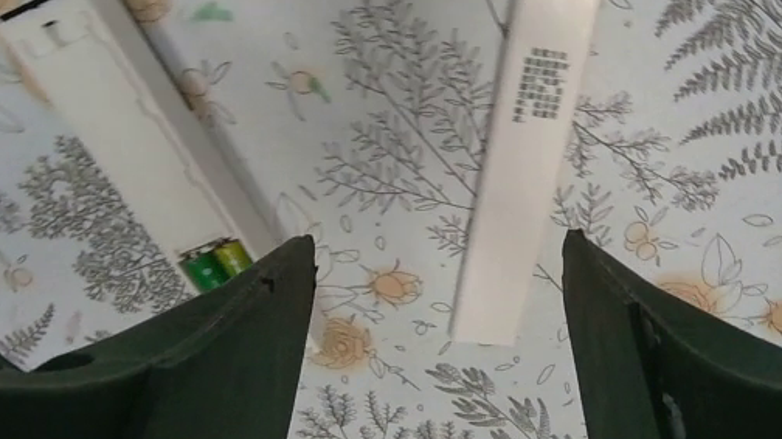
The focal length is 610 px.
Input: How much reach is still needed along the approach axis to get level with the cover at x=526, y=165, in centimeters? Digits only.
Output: 6.6
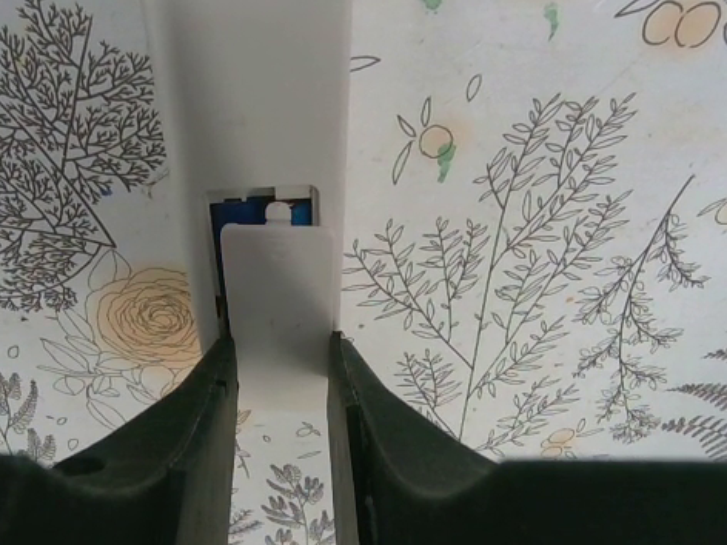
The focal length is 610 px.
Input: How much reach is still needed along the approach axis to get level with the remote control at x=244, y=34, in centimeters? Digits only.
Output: 1.5
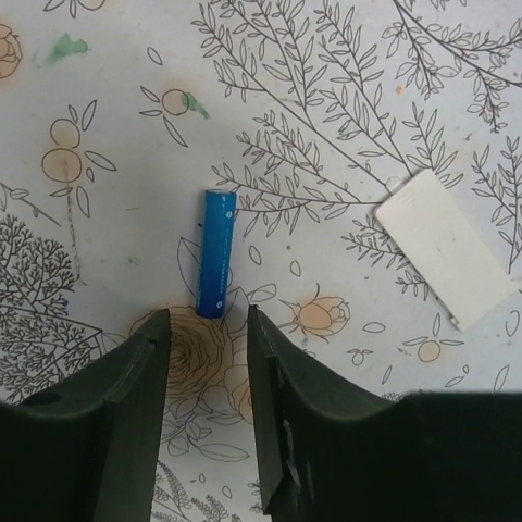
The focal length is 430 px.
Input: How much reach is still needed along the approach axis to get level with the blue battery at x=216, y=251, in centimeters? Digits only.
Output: 1.4
